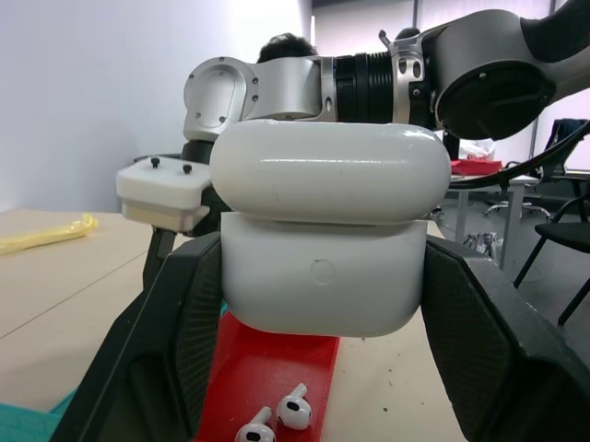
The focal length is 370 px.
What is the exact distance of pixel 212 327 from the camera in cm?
8.1

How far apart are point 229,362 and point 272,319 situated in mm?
176

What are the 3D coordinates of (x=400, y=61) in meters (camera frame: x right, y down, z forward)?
(0.070, -0.106, 0.237)

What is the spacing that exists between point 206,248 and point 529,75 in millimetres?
227

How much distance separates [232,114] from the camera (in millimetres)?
249

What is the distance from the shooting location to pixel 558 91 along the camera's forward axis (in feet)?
0.74

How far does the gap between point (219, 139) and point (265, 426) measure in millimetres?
155

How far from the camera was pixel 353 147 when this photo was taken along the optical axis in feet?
0.26

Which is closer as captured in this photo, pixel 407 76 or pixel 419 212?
pixel 419 212

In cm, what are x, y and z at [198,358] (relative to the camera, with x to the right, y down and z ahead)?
(-1.9, 2.7, 7.1)

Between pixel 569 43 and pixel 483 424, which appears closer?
pixel 483 424

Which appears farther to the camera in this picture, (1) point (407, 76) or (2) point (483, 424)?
(1) point (407, 76)

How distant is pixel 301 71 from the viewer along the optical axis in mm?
246

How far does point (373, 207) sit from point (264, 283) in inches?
1.22

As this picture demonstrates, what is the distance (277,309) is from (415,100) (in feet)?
0.66

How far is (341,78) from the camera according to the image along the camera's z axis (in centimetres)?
24.2

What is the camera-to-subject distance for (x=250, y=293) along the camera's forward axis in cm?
8.7

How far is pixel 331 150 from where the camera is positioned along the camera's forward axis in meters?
0.08

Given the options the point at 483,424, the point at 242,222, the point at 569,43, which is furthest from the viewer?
the point at 569,43

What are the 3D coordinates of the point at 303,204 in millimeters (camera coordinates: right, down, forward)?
(2, -4, 80)

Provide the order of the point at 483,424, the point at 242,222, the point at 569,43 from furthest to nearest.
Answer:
the point at 569,43
the point at 242,222
the point at 483,424

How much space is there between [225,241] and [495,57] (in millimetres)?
210

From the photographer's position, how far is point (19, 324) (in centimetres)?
30.2
